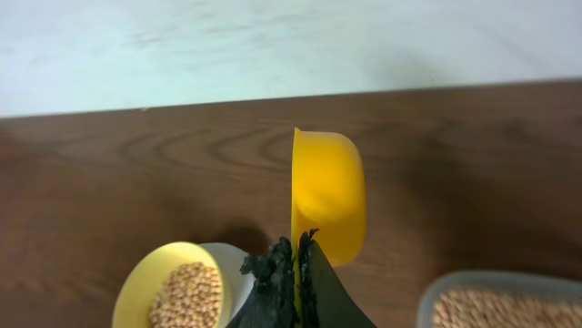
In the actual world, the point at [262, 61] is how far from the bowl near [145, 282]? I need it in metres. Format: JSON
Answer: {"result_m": 0.331}
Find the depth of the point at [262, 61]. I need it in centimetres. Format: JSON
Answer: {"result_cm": 44.4}
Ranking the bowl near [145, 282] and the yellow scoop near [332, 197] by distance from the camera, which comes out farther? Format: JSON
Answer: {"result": "bowl"}
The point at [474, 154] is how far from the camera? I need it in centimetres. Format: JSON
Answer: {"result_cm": 36.4}
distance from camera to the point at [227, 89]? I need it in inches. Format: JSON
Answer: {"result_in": 20.2}
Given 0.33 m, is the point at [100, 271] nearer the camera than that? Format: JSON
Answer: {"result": false}
